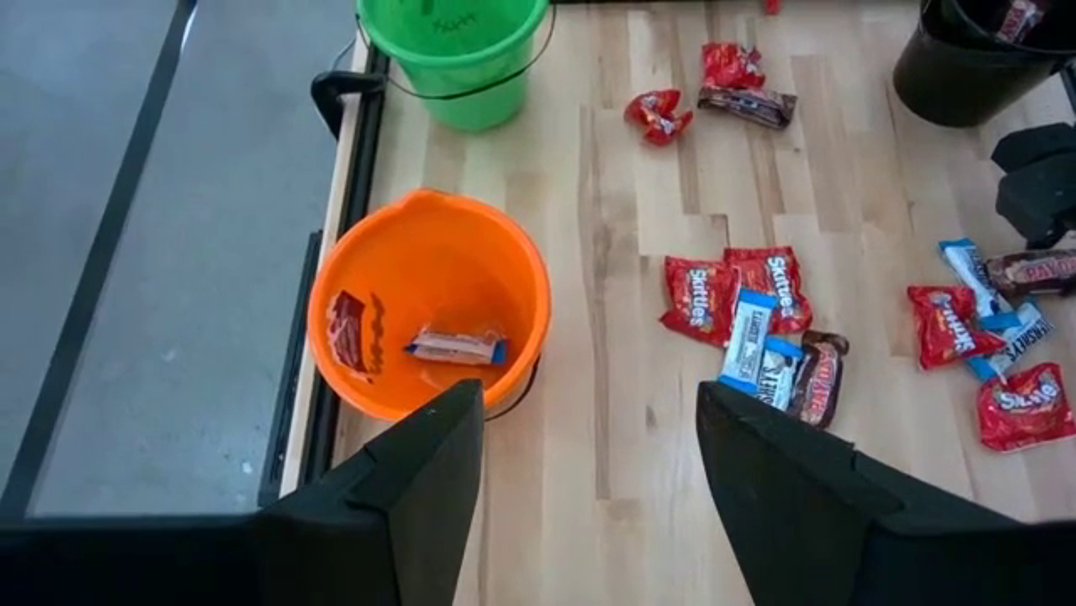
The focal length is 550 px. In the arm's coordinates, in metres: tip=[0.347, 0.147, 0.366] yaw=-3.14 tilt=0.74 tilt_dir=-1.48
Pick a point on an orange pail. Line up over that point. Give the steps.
Orange pail: pixel (431, 303)
Spot straight below the gripper: (595, 498)
Error right in the picture ≈ -0.142 m
Error up in the picture ≈ 0.165 m
Picture right, in the arm's axes = (cos(yaw), sin(yaw)) = (cos(-3.14), sin(-3.14)) = (-1.000, -0.002)
Picture up, in the arm's axes = (-sin(yaw), cos(yaw)) = (0.002, -1.000)
Move = error right * picture right + error up * picture up = -0.142 * (-1.000, -0.002) + 0.165 * (0.002, -1.000) = (0.142, -0.165) m
Goal = tip + move = (0.347, 0.147) + (0.142, -0.165) = (0.489, -0.018) m
Length of the move = sqrt(0.142^2 + (-0.165)^2) = 0.218 m
Lined up before the move (within 0.02 m)? 0.218 >= 0.02, so no
